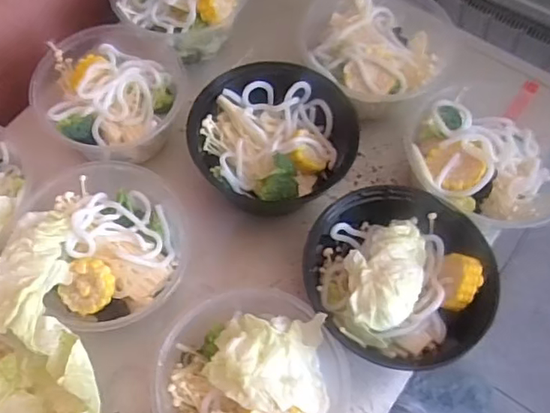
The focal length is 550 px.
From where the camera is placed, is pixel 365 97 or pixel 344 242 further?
pixel 365 97

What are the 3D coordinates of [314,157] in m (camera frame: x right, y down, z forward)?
(0.038, -0.050, 0.575)

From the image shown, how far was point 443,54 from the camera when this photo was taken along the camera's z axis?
64.2cm

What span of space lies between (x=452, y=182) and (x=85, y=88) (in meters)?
0.390

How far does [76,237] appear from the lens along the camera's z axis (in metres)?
0.494

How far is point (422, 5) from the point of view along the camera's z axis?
66.3 centimetres

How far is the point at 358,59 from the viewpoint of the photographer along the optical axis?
604 mm

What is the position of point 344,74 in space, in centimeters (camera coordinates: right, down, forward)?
(7.3, -14.3, 61.8)

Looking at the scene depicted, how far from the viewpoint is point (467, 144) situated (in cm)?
57.8

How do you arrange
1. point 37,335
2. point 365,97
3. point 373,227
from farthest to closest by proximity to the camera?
point 365,97, point 373,227, point 37,335

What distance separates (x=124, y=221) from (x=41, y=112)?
15.8cm

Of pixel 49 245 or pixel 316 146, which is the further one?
pixel 316 146

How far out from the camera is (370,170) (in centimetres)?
63.8

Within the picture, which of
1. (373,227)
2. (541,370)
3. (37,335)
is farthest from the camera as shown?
(541,370)

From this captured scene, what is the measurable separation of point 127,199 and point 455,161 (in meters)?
0.332

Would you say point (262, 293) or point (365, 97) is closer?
point (262, 293)

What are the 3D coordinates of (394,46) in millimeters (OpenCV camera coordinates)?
(129, -177, 638)

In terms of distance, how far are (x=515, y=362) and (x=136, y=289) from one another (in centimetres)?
133.6

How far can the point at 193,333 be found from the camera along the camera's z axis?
50.1 cm

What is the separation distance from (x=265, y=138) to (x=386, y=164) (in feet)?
0.526

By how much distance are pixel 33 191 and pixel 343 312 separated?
1.042 feet

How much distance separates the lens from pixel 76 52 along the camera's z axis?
612 mm

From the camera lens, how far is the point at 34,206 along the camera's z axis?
1.665ft
